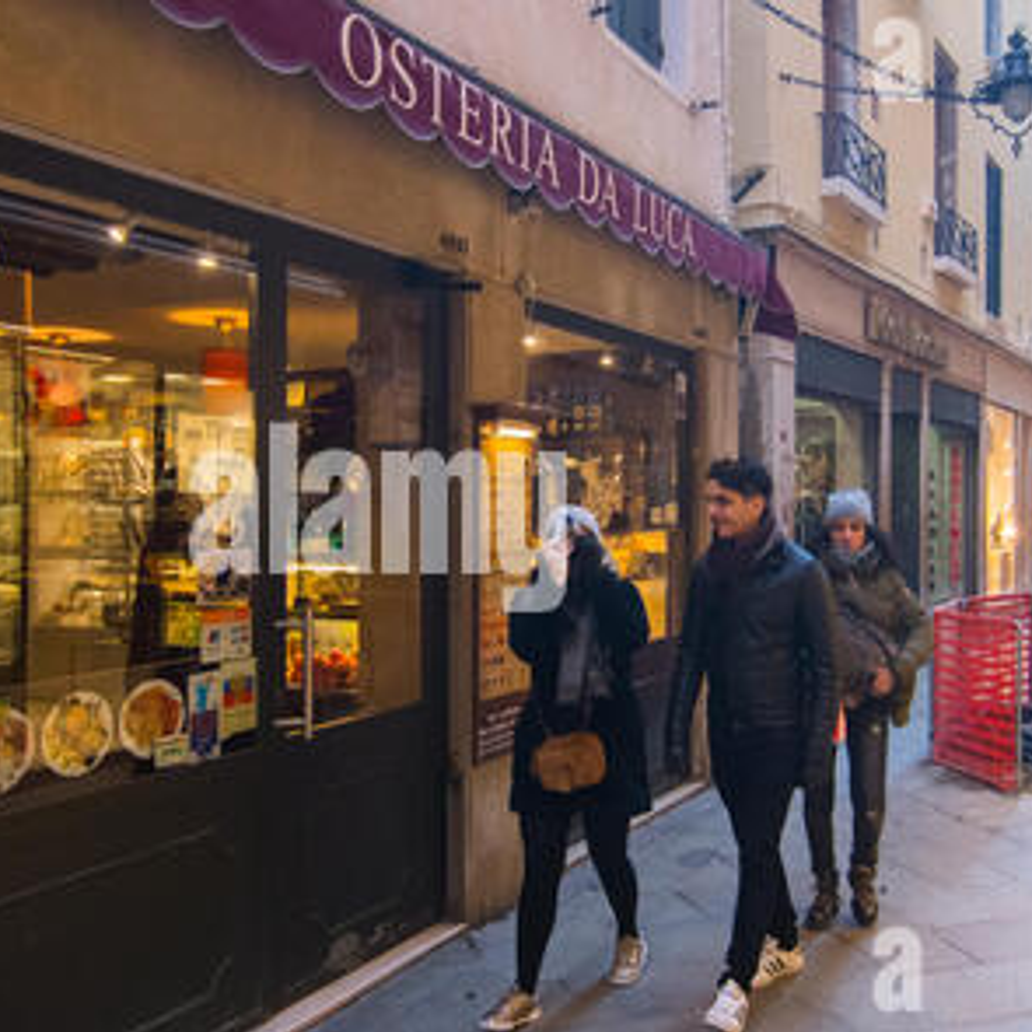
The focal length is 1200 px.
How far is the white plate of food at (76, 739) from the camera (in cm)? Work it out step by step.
Edges: (75, 691), (75, 778)
Actual size ≈ 27.5 cm
Size in the image = 778 - 691 = 87 px
Depth = focal length × actual size / size in the image = 1200 × 27.5 / 87 = 379.3 cm
